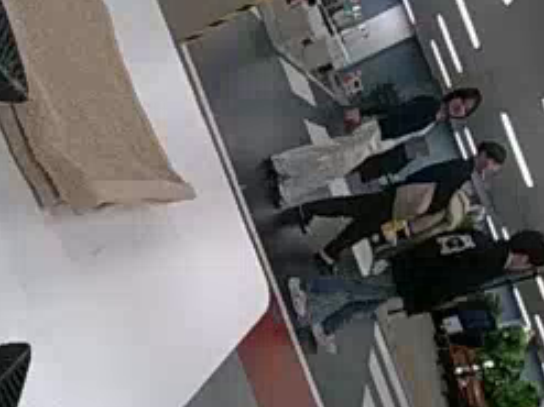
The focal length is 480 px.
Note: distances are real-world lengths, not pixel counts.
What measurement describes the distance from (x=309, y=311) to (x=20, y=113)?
3554mm

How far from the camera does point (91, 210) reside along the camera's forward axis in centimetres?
36.5

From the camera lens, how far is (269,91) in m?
5.440

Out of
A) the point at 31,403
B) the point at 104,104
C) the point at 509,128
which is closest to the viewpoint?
the point at 31,403

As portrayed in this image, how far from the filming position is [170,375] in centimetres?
38.0

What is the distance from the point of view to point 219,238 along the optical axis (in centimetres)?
56.0

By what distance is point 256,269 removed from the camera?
63.2 cm

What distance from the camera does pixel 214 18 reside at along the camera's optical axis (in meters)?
2.863

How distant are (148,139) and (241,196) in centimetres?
286.6

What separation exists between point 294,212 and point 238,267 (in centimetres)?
395.2

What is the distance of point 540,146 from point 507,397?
556.9cm

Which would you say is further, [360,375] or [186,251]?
[360,375]

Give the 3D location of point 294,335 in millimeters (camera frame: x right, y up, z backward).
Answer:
(142, -905, -3270)

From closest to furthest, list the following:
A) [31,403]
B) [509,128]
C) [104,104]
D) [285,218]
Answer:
[31,403], [104,104], [285,218], [509,128]

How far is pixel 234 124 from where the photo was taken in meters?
3.775

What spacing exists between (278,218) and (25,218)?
3681mm

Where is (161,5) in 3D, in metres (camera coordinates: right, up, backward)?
(-0.578, 1.033, -2.473)

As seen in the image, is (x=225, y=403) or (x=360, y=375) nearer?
(x=225, y=403)

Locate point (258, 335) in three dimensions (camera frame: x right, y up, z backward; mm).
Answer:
(-81, -758, -2719)

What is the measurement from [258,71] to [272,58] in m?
1.127

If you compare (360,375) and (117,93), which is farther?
(360,375)

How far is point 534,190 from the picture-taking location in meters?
8.085

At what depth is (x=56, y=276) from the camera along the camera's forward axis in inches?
12.13
